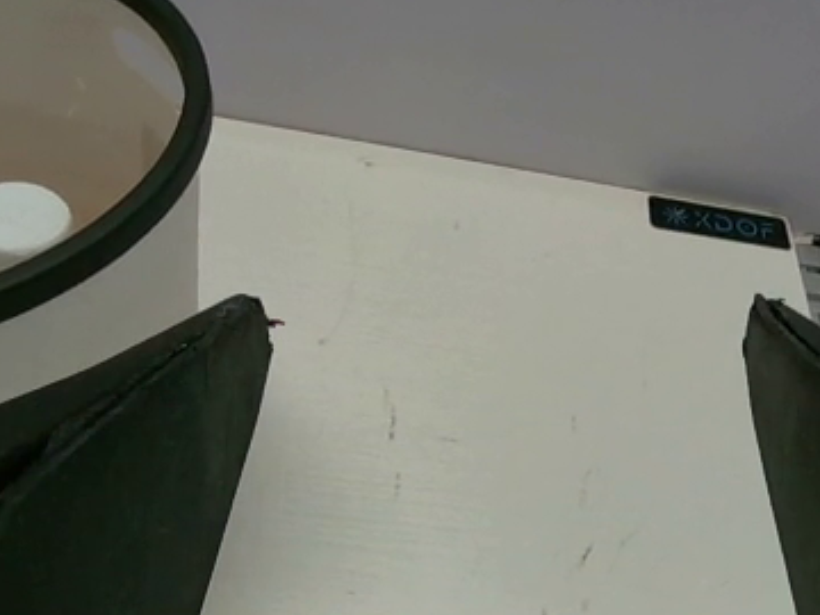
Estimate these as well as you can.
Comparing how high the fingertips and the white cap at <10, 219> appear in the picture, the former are lower.
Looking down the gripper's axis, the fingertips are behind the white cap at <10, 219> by 0.085 m.
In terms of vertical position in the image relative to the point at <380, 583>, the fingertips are further up.
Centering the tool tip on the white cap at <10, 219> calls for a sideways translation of 0.154 m to the left.
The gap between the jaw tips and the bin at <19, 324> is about 0.175 m.
